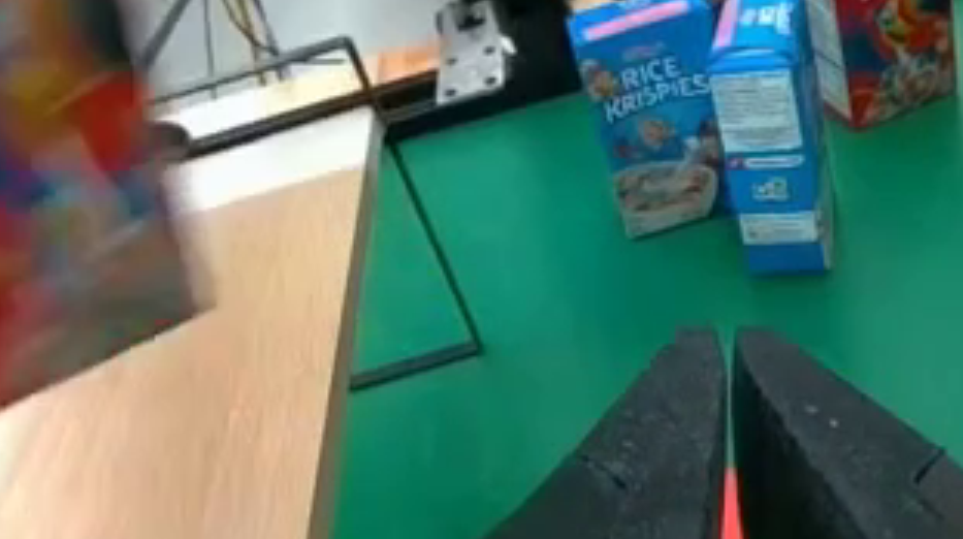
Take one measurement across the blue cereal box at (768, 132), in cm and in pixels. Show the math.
Physical span: about 4.7 cm
Edge pixels: (722, 140), (823, 123)
Span in the image = sqrt((823 - 722)^2 + (140 - 123)^2) = 102 px
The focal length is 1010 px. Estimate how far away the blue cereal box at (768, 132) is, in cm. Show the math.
Depth = focal length * physical span / span in the image = 1010 * 4.7 / 102 = 46.5 cm
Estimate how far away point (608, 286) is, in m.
0.536
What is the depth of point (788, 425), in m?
0.080
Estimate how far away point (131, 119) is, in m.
0.225
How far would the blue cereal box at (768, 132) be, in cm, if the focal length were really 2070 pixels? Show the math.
Depth = focal length * physical span / span in the image = 2070 * 4.7 / 102 = 95.4 cm
